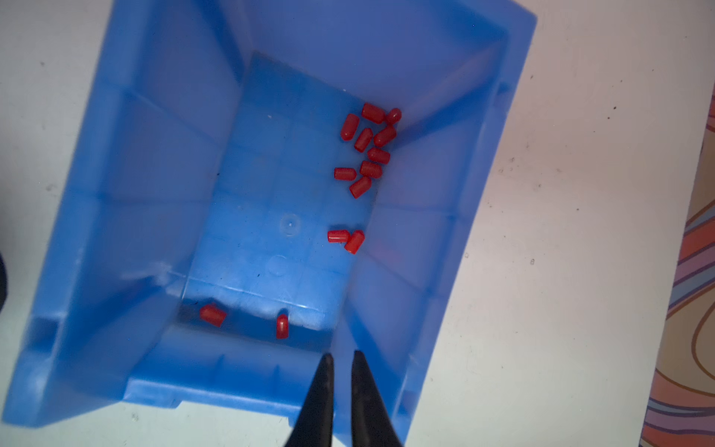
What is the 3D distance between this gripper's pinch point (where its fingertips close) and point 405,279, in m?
0.063

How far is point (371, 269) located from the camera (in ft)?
0.613

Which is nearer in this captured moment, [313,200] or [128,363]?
[128,363]

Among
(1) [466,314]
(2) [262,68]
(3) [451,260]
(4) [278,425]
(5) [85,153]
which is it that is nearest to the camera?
(5) [85,153]

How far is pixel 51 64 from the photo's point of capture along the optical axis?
0.170m

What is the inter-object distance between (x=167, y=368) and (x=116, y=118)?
0.449 feet

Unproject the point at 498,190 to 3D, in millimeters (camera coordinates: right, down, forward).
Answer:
(152, -30, 248)

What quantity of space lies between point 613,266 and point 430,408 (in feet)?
0.840

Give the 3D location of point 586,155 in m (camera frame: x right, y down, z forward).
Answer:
(0.257, -0.067, 0.266)

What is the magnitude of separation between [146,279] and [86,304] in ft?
0.127

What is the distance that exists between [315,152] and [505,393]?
0.306 meters

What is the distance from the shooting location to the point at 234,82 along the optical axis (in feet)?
0.565

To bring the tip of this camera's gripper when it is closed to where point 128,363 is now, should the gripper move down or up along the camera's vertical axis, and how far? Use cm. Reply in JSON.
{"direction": "down", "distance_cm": 2.3}

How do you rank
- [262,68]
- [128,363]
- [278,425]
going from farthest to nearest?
[278,425]
[262,68]
[128,363]

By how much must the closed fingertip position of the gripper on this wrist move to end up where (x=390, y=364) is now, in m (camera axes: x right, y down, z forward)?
(0.024, 0.022, 0.041)

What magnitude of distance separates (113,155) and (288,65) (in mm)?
144

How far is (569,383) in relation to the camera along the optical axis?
28.5cm

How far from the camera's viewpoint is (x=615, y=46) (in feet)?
0.866

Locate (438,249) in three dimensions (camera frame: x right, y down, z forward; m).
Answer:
(0.046, 0.013, 0.124)

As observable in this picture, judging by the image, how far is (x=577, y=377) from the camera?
28.7 centimetres

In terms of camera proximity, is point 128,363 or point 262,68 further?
point 262,68

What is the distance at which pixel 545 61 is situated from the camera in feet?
0.816

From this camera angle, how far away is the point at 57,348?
91 mm

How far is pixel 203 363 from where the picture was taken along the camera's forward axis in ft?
0.546

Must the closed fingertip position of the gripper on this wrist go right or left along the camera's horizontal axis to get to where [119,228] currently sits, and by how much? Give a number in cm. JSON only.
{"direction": "left", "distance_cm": 9.5}

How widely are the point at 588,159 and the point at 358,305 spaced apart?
28.9 centimetres

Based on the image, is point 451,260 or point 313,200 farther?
point 313,200
